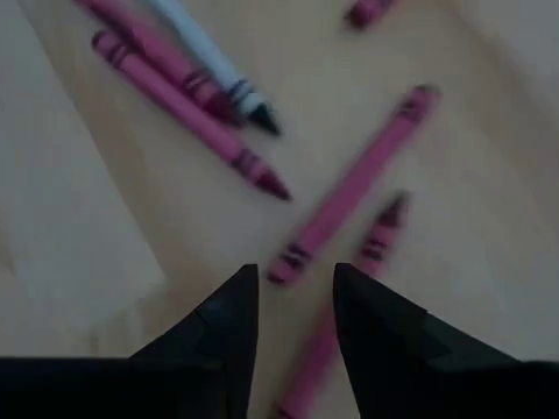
> distance left right from fingers to the magenta crayon at pixel [111, 47]?
1. 2.6in right
2. 2.6in left
2
> Is the fingertip distance to the red crayon at pixel [189, 77] shorter than 7in?
1. No
2. Yes
2
> Q: lateral offset of the purple crayon at pixel [323, 349] from the end effector's fingertips.
0.4in right
> how far till the fingertips are even with the magenta crayon at pixel [111, 47]
1. 3.9in
2. 2.2in
2
> What depth would a depth sensor at the camera report for the purple crayon at pixel [323, 349]?
1. 10.0in
2. 4.9in
3. 2.4in
2
